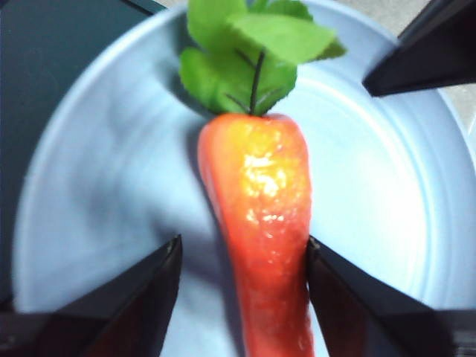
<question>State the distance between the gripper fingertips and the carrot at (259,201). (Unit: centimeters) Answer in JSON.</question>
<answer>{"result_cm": 2.5}</answer>
